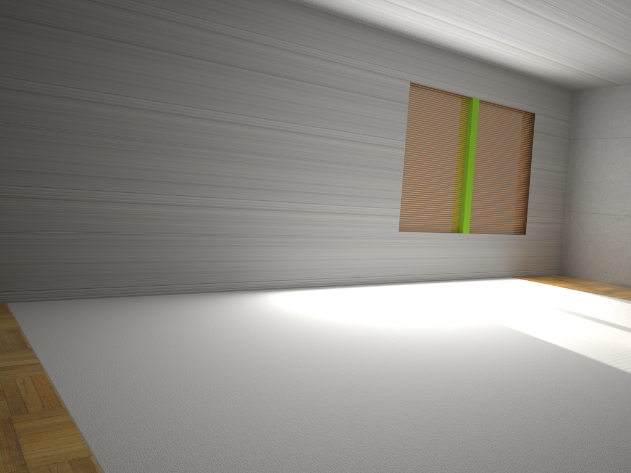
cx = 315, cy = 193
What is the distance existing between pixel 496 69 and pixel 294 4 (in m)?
3.57

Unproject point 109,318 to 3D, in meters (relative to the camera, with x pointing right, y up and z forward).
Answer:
(-1.60, -0.97, 4.22)

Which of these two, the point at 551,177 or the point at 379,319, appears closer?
the point at 379,319

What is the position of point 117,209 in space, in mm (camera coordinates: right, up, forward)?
(-1794, -146, 4932)

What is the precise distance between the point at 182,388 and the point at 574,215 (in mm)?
8037

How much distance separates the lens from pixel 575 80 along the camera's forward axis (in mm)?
8562

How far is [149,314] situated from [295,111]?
2.70 metres

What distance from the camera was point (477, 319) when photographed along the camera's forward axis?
5.19 metres

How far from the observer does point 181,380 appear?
9.95 ft

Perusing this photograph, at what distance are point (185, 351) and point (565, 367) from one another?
2.63 meters

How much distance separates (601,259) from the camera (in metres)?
8.73

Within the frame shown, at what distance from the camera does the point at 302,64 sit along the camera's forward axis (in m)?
6.02

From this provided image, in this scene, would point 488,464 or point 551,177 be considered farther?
point 551,177

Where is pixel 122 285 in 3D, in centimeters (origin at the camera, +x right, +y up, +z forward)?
(-177, -85, 499)

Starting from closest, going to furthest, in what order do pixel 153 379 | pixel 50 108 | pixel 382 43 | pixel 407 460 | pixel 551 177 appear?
pixel 407 460 → pixel 153 379 → pixel 50 108 → pixel 382 43 → pixel 551 177

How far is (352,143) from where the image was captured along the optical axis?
6.49 m

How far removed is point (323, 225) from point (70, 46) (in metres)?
3.19

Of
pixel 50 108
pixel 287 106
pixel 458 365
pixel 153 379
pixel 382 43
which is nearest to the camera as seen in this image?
pixel 153 379

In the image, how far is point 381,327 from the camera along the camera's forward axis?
4586mm

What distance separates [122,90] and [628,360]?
473 centimetres

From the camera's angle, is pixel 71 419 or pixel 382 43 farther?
pixel 382 43

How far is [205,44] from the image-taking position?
17.5 feet

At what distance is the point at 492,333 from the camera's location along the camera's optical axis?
4.69 metres
